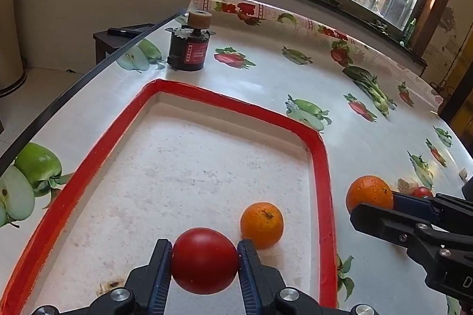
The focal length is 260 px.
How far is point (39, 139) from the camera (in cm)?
20.1
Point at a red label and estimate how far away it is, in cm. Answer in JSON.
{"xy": [194, 56], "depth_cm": 34.6}
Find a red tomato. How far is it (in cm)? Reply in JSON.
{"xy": [203, 261], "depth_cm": 10.5}
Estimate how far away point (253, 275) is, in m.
0.096
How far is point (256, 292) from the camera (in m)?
0.086
